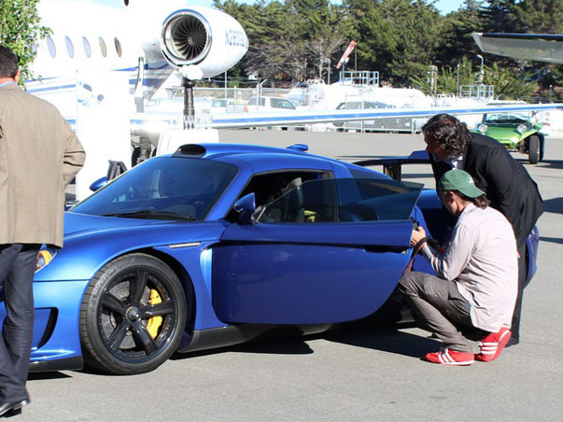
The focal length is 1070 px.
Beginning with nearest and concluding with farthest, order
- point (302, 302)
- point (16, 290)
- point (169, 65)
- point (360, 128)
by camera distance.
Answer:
point (16, 290), point (302, 302), point (169, 65), point (360, 128)

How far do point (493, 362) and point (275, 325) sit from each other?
1.45m

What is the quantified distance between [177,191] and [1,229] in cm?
212

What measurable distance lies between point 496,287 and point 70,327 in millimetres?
2649

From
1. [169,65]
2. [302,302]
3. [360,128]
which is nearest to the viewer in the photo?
[302,302]

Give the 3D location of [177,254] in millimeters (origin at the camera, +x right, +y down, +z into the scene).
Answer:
(-632, 265, 6516)

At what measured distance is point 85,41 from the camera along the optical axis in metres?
18.9

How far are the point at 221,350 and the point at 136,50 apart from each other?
14.4 metres

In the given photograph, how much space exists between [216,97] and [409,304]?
5675 cm

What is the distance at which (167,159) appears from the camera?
777 cm

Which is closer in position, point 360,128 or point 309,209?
point 309,209

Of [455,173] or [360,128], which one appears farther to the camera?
[360,128]

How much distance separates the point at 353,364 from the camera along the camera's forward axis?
6.79m

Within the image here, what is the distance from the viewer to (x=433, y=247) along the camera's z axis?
718cm

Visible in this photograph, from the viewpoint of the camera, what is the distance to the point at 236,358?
274 inches

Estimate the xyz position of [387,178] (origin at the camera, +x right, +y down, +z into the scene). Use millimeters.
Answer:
(741, -224, 7453)

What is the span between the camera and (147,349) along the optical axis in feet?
21.0

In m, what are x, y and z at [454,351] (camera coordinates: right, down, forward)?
(1.11, 0.90, 6.82)

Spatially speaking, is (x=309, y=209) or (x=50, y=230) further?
(x=309, y=209)

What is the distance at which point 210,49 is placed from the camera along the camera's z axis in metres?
19.6

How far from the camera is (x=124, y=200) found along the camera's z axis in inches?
290

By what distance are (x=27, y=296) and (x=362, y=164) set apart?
3434mm

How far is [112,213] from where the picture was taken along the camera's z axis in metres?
7.23
